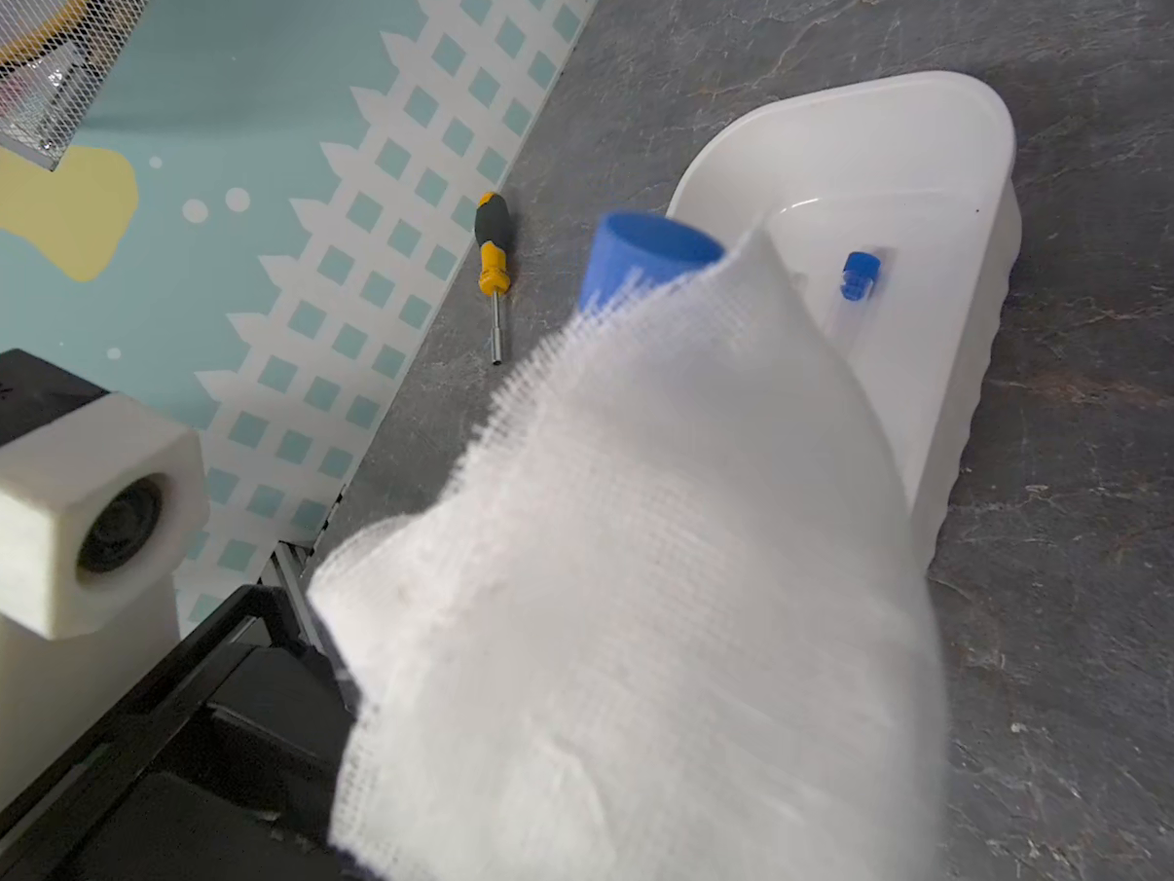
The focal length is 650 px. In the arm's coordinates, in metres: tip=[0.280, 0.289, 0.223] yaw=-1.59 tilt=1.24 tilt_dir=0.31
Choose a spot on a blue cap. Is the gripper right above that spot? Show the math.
Blue cap: pixel (861, 267)
Going straight down, the gripper lands at: (1004, 828)
Offset right in the picture ≈ 0.017 m, after correcting for the viewing angle (in raw pixels, the point is left of the landing spot)
Offset up in the picture ≈ 0.218 m
Picture right, in the arm's axes = (cos(yaw), sin(yaw)) = (cos(-1.59), sin(-1.59)) = (-0.019, -1.000)
Picture up, in the arm's axes = (-sin(yaw), cos(yaw)) = (1.000, -0.019)
Move = offset right * picture right + offset up * picture up = 0.017 * (-0.019, -1.000) + 0.218 * (1.000, -0.019) = (0.218, -0.021) m
Target = tip + move = (0.280, 0.289) + (0.218, -0.021) = (0.498, 0.268) m
Length of the move = sqrt(0.218^2 + (-0.021)^2) = 0.219 m
Lined up (within 0.02 m)? 0.219 >= 0.02, so no
